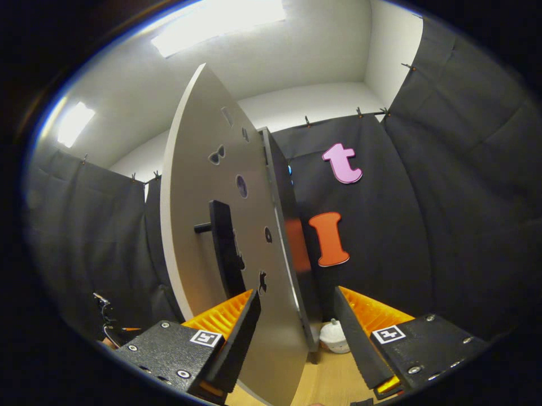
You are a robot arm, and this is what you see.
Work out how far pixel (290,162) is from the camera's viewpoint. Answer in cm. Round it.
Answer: 106
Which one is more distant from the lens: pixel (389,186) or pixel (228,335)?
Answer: pixel (389,186)
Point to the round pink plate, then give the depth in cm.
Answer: no round pink plate visible
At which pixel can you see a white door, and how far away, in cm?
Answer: (208,237), 18cm
